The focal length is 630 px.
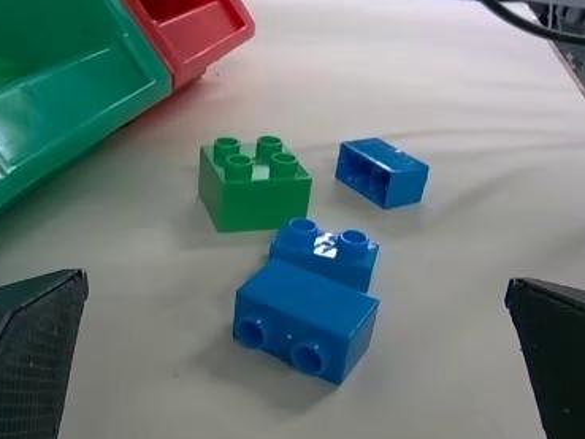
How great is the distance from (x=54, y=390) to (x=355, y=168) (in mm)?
193

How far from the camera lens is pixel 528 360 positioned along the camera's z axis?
9.8 cm

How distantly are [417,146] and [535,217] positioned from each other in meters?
0.075

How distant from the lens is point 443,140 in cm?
32.5

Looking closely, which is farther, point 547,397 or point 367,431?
point 367,431

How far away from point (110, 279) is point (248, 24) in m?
0.222

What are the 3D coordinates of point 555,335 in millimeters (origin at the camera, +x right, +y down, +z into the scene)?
(38, 17, 90)

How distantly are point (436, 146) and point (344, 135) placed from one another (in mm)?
46

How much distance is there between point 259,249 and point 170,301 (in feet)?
0.140

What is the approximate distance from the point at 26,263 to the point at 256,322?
0.079 metres

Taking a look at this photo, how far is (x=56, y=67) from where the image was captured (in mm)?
210

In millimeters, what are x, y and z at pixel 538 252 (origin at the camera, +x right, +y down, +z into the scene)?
(89, 12, 232)

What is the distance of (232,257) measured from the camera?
20.7cm

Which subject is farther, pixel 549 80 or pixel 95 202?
pixel 549 80

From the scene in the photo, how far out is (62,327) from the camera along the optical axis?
88mm

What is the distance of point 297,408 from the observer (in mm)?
149

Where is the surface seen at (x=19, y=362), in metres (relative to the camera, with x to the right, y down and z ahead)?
(-0.032, 0.017, 0.071)

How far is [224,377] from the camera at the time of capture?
15.5 centimetres

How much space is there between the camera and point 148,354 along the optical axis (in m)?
0.160

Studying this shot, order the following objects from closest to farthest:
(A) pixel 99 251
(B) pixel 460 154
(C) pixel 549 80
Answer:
(A) pixel 99 251
(B) pixel 460 154
(C) pixel 549 80

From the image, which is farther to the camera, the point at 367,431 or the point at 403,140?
the point at 403,140

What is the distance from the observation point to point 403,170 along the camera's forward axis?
24.7 cm

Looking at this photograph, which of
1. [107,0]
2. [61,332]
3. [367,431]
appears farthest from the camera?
[107,0]
